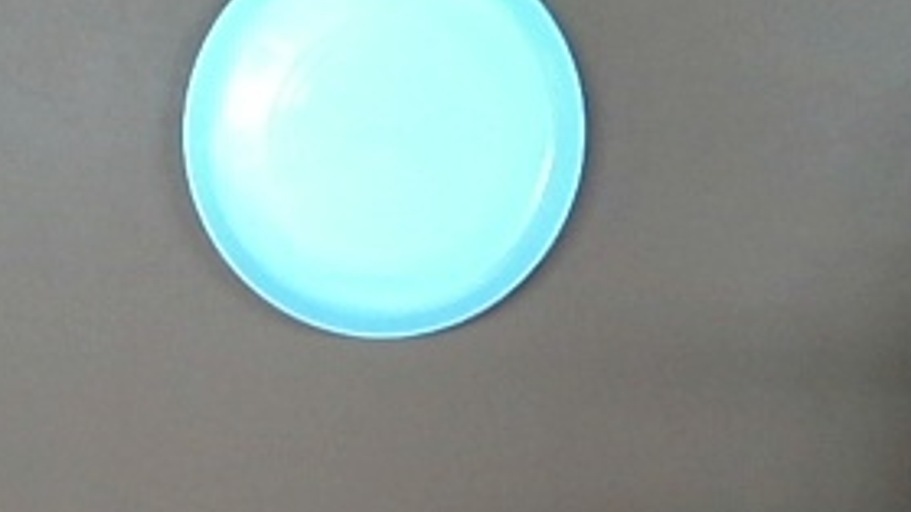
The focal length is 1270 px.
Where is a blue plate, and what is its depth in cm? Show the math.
Pixel: (386, 105)
Edges: (184, 133), (582, 133)
Span in pixels = 582 − 184 = 398 px
True span ≈ 18.5 cm
Distance = focal length × true span / span in pixels = 1270 × 18.5 / 398 = 59.0 cm
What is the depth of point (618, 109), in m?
0.591
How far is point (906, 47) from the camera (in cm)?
57.9
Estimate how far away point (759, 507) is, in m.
0.627
